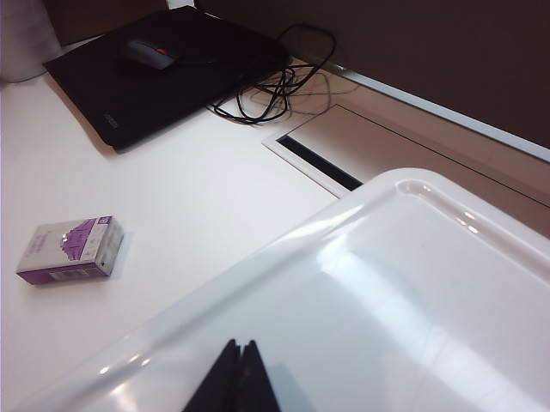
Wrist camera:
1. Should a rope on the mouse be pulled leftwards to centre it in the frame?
no
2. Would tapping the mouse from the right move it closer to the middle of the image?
no
